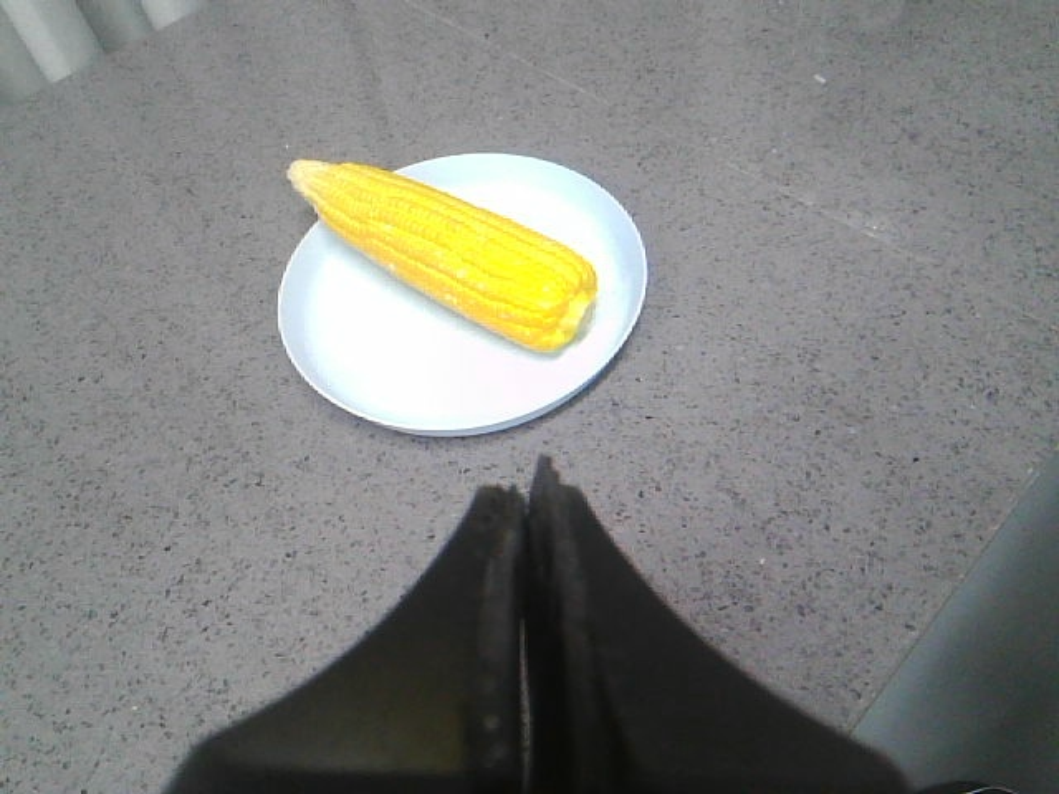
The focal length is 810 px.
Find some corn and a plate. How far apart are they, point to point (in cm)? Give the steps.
Corn: pixel (502, 273), depth ≈ 36.3 cm
Plate: pixel (384, 351), depth ≈ 39.8 cm
Offset across the image ≈ 6.8 cm
Depth offset = 39.8 − 36.3 = 3.5 cm
Total distance = √(offset across the image² + depth offset²) = √(6.8² + 3.5²) = 7.6 cm
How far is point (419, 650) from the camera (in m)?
0.072
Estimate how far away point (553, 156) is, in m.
0.483
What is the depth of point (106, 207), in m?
0.497
